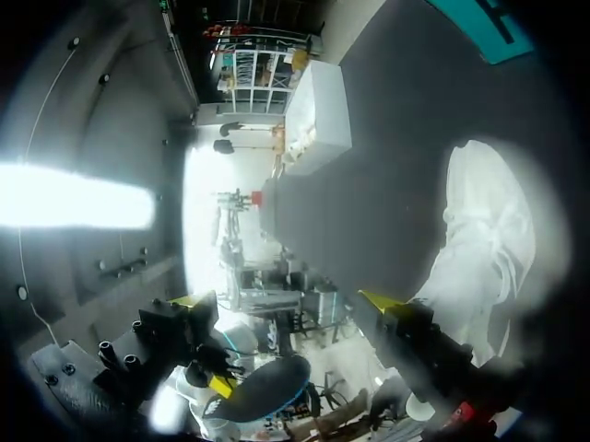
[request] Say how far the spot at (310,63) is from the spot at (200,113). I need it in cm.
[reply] Straight line: 545.3 cm.
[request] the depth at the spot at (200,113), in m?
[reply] The camera is 4.455 m from the spot at (200,113).
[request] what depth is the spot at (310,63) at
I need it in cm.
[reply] It's about 42.4 cm away.
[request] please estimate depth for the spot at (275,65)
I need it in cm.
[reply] 271.0 cm, roughly.
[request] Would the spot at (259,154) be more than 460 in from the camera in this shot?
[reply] no
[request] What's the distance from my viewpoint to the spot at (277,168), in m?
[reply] It's roughly 1.522 m from the lens.
